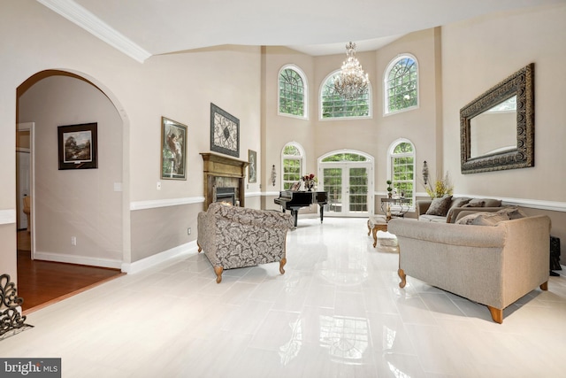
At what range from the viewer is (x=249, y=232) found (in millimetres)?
3133

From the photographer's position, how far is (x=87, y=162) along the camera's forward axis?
3.64 meters

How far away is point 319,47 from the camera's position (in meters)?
8.53

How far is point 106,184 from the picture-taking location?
3.57 metres

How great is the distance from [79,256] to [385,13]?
473cm

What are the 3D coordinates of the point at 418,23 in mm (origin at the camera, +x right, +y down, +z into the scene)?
(1345, -1639, 2664)

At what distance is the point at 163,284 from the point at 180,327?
107cm

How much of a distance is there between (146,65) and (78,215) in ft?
7.41

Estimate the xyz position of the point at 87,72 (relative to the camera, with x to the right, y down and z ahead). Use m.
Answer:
(-2.06, -1.23, 2.83)

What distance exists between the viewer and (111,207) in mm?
3539

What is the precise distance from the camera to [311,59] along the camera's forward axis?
9180 millimetres

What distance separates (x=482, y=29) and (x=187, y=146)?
5777 mm

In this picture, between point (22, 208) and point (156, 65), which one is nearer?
point (156, 65)

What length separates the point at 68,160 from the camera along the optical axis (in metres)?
3.71

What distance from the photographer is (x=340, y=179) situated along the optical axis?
908 cm

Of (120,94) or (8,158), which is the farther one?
(120,94)

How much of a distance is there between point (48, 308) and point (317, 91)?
8720mm

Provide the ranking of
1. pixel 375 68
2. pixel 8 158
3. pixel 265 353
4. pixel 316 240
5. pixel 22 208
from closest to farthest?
pixel 265 353
pixel 8 158
pixel 316 240
pixel 22 208
pixel 375 68

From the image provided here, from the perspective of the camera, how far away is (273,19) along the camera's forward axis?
2609 millimetres

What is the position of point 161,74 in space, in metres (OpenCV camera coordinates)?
(-1.79, -1.68, 3.95)

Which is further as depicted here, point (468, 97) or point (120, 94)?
point (468, 97)

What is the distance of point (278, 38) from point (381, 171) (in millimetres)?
6577

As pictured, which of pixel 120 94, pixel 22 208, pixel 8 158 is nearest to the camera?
pixel 8 158
